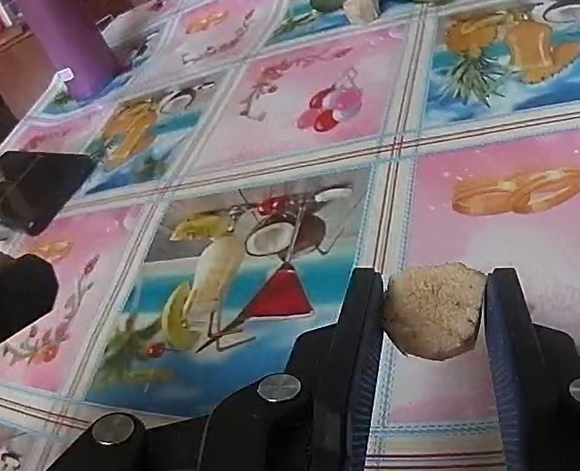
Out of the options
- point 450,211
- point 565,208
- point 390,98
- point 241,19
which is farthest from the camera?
point 241,19

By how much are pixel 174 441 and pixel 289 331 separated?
0.13 metres

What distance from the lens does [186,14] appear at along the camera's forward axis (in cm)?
55.3

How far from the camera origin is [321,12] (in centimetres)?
41.7

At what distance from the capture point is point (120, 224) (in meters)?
0.32

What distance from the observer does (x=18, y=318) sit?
6.03 inches

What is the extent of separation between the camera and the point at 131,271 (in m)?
0.29

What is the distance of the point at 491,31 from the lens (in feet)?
0.97

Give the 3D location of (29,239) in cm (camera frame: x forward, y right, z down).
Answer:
(36.9, -19.1, 1.0)

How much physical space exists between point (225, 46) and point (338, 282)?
313 millimetres

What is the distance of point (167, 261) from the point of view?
277 millimetres

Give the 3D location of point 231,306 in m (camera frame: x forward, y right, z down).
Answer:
(0.234, -0.026, 0.030)

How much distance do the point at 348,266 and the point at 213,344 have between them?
0.07 meters

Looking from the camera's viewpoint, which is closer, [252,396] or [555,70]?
[252,396]

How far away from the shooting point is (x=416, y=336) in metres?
0.12

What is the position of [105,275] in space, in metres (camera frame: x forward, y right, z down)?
(0.294, -0.103, 0.025)

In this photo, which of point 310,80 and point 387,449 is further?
point 310,80

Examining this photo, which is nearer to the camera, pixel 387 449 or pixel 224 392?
pixel 387 449

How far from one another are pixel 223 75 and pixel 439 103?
201mm

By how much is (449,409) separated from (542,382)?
86 mm

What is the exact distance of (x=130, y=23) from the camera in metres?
0.62

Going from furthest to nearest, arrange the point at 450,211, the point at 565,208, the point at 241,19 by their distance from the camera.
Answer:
the point at 241,19
the point at 450,211
the point at 565,208

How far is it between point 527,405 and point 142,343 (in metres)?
0.20
